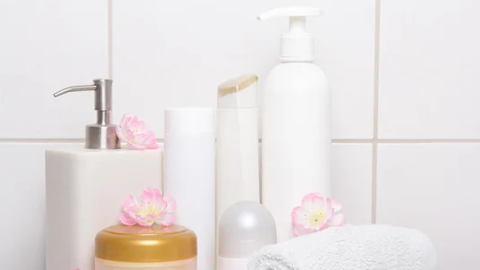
From the lens, the rolled white towel is about 0.743 metres away.
In this image, the depth of the cream jar near (x=145, y=269) is roughly 0.742 metres.
The depth at the white bottle with pump near (x=294, y=123) is 0.822 metres.
Looking through the camera, the pump dispenser cap near (x=104, y=113) is about 0.825 metres away.
The camera is separated from the spot at pixel (x=245, y=182) by 0.830 metres.
